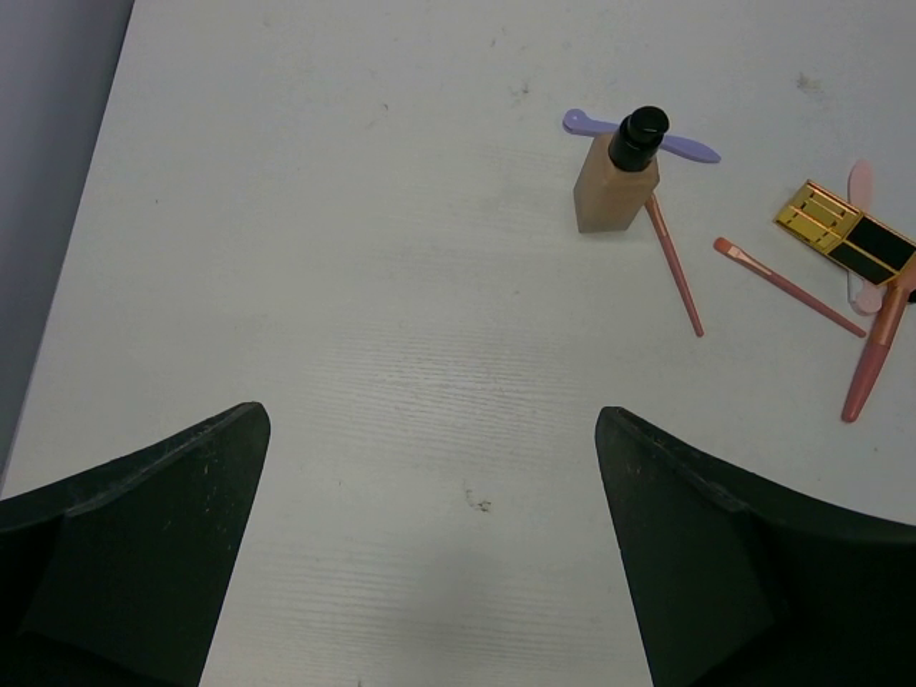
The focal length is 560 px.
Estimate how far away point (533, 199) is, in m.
0.358
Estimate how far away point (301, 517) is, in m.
0.319
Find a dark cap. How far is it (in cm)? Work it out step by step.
Pixel: (637, 139)
Edge pixels: (621, 169), (654, 107)
Size in the image = sqrt((654 - 621)^2 + (169 - 107)^2) = 70 px
True size: about 3.2 cm
Depth = focal length * true size / size in the image = 560 * 3.2 / 70 = 25.6 cm
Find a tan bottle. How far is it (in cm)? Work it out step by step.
Pixel: (619, 178)
Edge pixels: (586, 156), (656, 185)
Size in the image = sqrt((656 - 586)^2 + (185 - 156)^2) = 76 px
True size: about 4.1 cm
Depth = focal length * true size / size in the image = 560 * 4.1 / 76 = 30.2 cm
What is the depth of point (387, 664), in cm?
30.2
